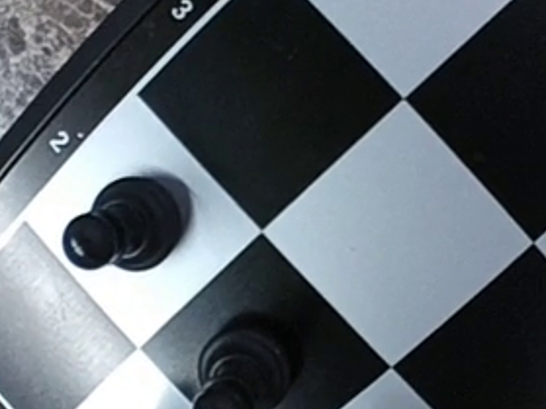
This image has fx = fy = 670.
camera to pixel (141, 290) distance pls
Estimated at 11.6 cm.
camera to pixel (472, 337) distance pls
Estimated at 10.7 cm.
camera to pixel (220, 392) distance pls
Estimated at 9.5 cm.
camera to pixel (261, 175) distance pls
Estimated at 11.0 cm.
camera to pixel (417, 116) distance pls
Estimated at 10.4 cm.
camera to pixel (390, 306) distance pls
Estimated at 10.8 cm.
